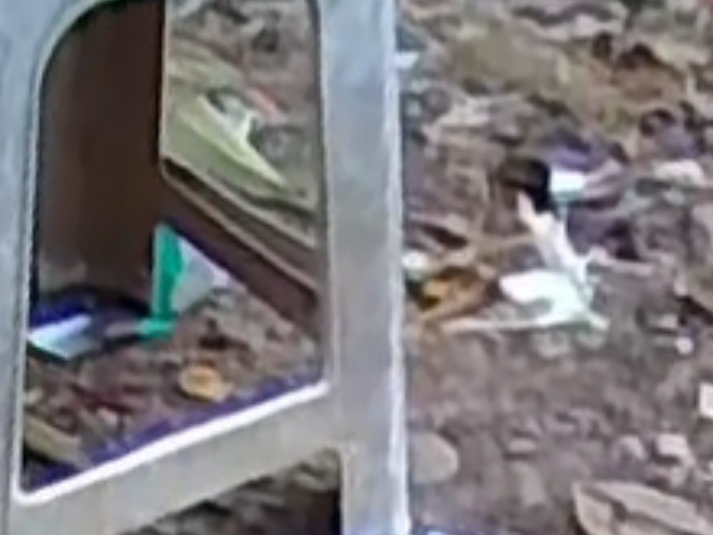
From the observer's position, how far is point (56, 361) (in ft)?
4.718

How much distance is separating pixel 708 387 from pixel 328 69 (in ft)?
1.410

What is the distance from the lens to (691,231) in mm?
1602

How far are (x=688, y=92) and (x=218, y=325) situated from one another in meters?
0.487

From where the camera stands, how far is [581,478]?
4.449 feet

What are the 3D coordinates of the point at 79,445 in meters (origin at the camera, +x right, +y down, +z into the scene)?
(-0.168, 0.109, 1.345)

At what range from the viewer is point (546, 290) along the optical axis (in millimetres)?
1538

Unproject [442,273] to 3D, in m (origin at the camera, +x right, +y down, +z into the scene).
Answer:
(0.059, 0.004, 1.555)

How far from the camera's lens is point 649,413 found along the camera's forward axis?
1441mm

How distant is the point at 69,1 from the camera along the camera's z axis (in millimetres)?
1001

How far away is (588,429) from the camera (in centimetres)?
142.6

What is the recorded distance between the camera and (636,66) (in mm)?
1803

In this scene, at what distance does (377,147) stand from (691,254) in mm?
452

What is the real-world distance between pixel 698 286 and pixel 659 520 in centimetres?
26.9

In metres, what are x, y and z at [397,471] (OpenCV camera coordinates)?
(0.023, 0.119, 1.306)

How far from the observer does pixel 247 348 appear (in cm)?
148.0
